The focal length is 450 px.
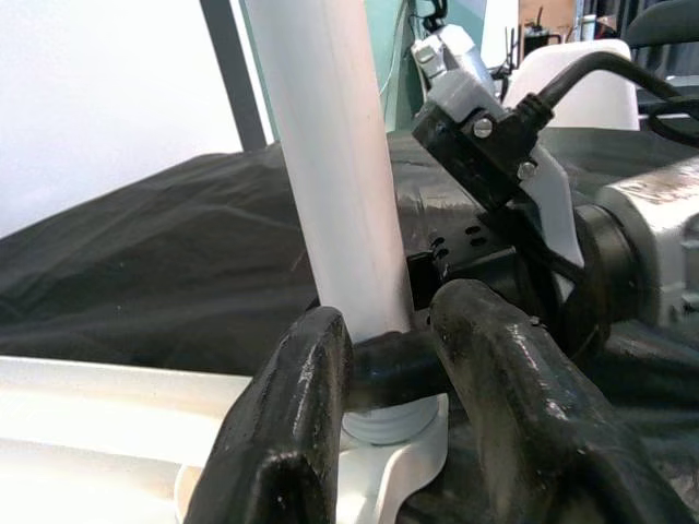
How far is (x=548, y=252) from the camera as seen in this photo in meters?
0.145

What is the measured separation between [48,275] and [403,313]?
0.400m

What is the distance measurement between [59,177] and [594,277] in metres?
0.651

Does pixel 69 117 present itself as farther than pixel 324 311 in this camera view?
Yes

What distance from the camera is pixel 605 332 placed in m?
0.150

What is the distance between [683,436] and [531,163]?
0.156 m

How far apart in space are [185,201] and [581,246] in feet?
1.545

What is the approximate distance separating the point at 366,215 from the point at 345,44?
2.13 inches

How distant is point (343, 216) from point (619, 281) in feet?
0.323

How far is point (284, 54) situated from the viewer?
0.416ft

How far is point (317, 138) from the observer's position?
140mm

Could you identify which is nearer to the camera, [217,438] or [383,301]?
[217,438]

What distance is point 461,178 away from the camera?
144 mm

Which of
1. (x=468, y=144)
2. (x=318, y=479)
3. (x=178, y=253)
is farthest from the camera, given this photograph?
(x=178, y=253)

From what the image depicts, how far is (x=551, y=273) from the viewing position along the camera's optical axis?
0.148 metres

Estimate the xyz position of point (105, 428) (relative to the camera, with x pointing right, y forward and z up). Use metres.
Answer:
(-0.133, 0.231, -0.088)

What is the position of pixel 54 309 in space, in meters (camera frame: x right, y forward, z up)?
(-0.252, 0.362, -0.039)

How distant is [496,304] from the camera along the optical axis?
83mm

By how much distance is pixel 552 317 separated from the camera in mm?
152

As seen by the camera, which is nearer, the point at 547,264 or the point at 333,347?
the point at 333,347

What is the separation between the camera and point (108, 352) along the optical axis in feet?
0.970

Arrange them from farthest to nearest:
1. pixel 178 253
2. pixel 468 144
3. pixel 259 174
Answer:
pixel 259 174 → pixel 178 253 → pixel 468 144

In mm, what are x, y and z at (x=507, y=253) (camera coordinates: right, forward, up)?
(52, 152, 3)
